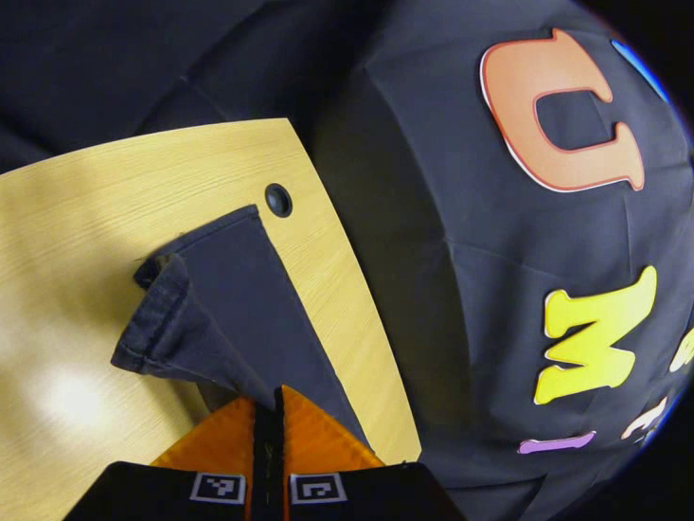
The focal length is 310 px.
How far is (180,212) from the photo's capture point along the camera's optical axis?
275 mm

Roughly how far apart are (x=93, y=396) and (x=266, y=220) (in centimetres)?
31.4

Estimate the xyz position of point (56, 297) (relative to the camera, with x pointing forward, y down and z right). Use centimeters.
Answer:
(15.0, 3.2, -21.8)

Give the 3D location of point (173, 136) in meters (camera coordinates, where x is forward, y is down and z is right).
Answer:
(0.283, -0.168, -0.191)

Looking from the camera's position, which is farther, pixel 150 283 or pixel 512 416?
pixel 512 416

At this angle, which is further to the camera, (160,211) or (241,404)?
(160,211)

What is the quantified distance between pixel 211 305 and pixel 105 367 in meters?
0.131

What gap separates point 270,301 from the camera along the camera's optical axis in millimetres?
356

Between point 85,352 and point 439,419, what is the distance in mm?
806

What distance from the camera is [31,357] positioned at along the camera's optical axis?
0.118 metres

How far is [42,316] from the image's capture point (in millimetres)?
135

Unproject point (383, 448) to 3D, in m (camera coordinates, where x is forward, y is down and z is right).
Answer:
(0.547, 0.460, 0.109)

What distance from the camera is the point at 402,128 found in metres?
0.435

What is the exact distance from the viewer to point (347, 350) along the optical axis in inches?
19.56

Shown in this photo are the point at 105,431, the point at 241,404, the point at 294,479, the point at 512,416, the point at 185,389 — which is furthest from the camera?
the point at 512,416

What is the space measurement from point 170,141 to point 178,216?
0.355 feet

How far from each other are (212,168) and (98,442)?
0.357m

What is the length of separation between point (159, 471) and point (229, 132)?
0.431 metres

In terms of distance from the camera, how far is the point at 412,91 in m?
0.396

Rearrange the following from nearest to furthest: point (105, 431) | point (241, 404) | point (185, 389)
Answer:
point (241, 404) < point (105, 431) < point (185, 389)

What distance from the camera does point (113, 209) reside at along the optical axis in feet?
0.685

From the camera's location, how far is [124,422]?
168 mm

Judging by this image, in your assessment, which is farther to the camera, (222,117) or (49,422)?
(222,117)
